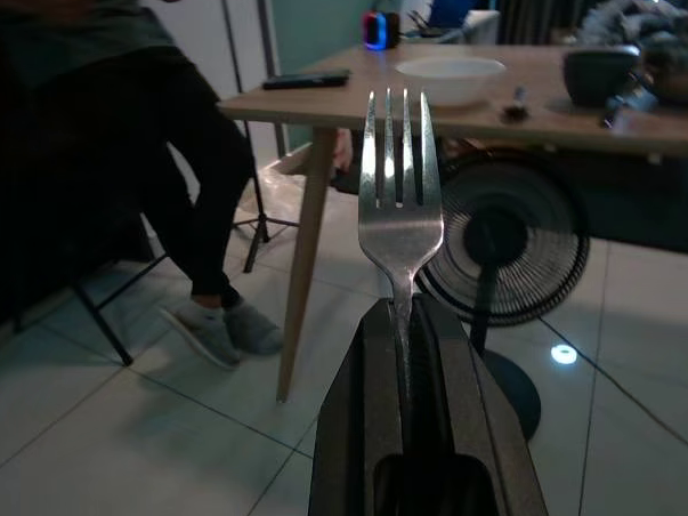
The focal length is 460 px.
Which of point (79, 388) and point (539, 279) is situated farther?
point (79, 388)

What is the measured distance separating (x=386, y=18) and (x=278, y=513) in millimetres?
1088

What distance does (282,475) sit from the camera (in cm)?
94.8

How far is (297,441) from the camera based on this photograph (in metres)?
1.009

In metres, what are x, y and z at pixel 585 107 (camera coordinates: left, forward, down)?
(-0.333, 0.623, -0.206)

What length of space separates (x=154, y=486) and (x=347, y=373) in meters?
1.039

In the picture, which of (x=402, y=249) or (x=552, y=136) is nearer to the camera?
(x=402, y=249)

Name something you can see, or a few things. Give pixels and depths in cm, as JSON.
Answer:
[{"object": "silver fork", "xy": [403, 206], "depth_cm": 12.6}]

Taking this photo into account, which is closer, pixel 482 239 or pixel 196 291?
pixel 482 239

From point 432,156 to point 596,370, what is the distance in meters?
1.159

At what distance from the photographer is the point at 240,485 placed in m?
0.937

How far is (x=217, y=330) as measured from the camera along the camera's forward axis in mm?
1149

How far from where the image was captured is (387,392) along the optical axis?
7.3 cm

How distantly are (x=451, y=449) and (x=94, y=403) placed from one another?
126.4 cm

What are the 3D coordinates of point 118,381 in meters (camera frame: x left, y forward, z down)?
(0.567, 1.168, 0.311)

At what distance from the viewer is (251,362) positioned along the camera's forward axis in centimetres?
120.8

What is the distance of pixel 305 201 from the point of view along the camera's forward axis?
86.2cm

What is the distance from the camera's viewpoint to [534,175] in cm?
75.3
